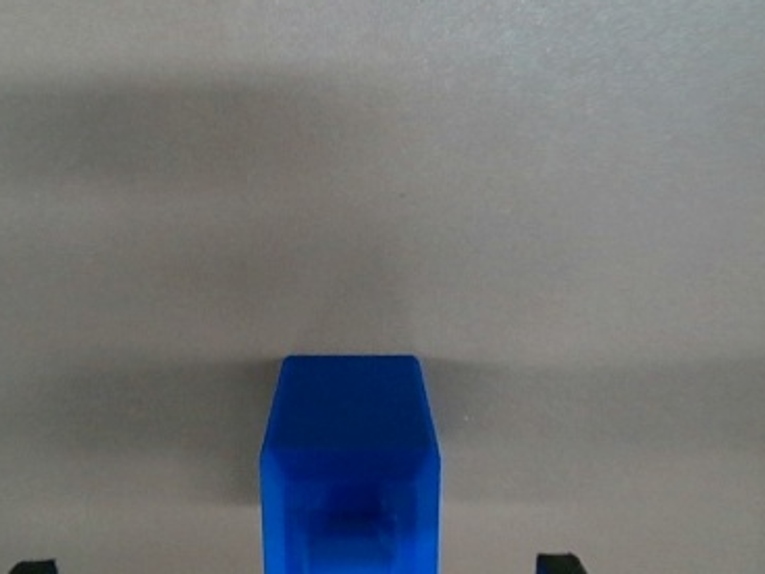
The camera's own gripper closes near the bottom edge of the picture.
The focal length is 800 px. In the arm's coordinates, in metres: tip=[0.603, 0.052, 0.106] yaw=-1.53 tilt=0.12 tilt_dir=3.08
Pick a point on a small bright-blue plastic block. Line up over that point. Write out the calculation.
Small bright-blue plastic block: pixel (350, 460)
Spot straight below the gripper: (322, 425)
Gap right in the picture ≈ 0.008 m
Gap up in the picture ≈ -0.004 m
Picture right, in the arm's axes = (cos(yaw), sin(yaw)) = (cos(-1.53), sin(-1.53)) = (0.041, -0.999)
Picture up, in the arm's axes = (-sin(yaw), cos(yaw)) = (0.999, 0.041)
Move = gap right × picture right + gap up × picture up = 0.008 × (0.041, -0.999) + (-0.004) × (0.999, 0.041) = (-0.004, -0.008) m
Goal = tip + move = (0.603, 0.052) + (-0.004, -0.008) = (0.599, 0.044) m
Length of the move = √((-0.004)² + (-0.008)²) = 0.009 m
Lined up already (within 0.02 m)? 0.009 < 0.02, so yes
